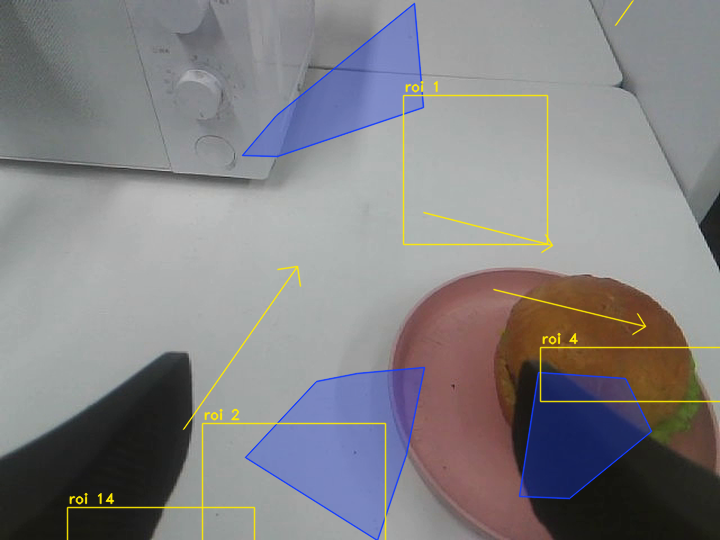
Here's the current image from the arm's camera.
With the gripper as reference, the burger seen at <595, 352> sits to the right.
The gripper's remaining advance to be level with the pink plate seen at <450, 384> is 9.1 inches.
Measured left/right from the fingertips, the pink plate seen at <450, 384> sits 2.7 inches to the right.
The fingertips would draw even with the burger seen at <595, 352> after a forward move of 6.1 inches.
